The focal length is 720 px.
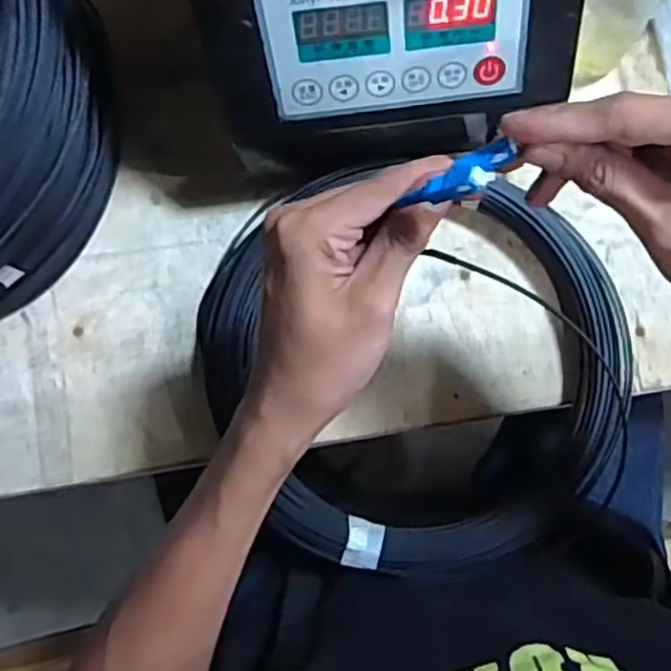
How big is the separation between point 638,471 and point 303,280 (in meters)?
0.426

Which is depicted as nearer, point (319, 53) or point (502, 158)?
point (502, 158)

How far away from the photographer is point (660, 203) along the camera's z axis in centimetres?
26.8

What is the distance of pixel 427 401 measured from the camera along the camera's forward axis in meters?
0.540

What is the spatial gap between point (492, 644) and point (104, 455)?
1.021ft

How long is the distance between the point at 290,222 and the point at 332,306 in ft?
0.130

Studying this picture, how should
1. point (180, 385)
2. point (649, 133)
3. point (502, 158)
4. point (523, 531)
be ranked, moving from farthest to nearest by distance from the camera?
point (180, 385), point (523, 531), point (502, 158), point (649, 133)

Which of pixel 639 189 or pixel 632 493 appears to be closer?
pixel 639 189

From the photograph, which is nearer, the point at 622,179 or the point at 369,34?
the point at 622,179

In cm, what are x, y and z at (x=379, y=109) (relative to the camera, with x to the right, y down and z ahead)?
(2.7, -14.1, 43.9)

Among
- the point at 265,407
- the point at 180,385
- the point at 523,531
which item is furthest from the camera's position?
the point at 180,385

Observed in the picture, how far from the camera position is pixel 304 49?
0.406 meters

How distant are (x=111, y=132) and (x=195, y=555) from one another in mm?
317

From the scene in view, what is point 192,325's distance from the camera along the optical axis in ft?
1.817

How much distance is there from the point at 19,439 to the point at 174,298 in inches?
5.81

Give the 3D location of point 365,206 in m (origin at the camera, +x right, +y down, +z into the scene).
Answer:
(0.013, -0.055, 0.304)

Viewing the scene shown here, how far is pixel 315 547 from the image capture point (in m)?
0.504

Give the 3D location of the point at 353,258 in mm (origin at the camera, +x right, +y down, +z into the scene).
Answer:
(8, -35, 321)

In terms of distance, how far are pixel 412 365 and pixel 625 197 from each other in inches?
11.31

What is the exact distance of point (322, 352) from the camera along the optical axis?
314 mm

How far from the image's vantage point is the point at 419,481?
133.9cm

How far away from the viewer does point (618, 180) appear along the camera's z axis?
0.898 ft

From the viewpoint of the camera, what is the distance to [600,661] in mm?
357
